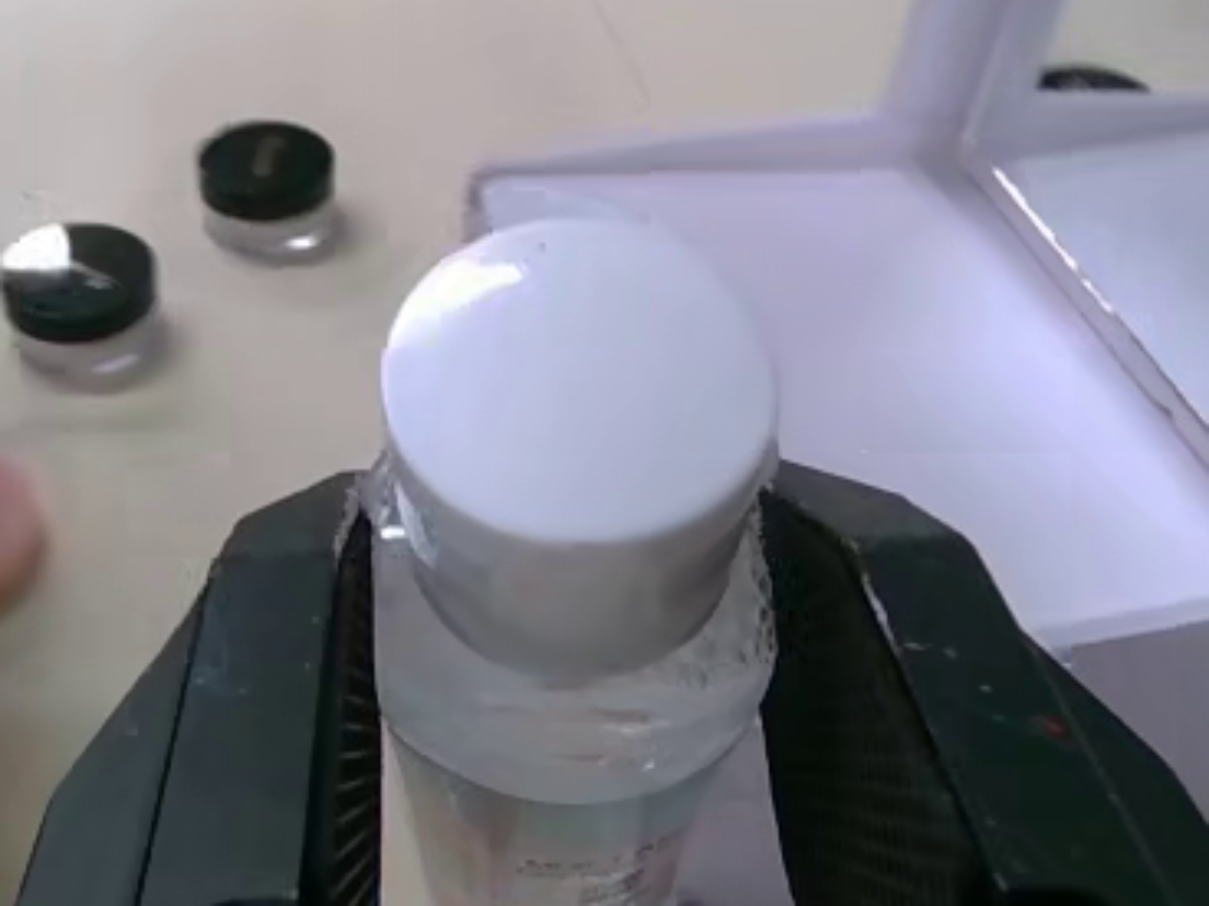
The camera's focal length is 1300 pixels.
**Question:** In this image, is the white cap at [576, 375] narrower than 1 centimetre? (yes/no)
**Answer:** no

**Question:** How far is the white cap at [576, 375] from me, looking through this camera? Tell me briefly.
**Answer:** Around 7 centimetres.

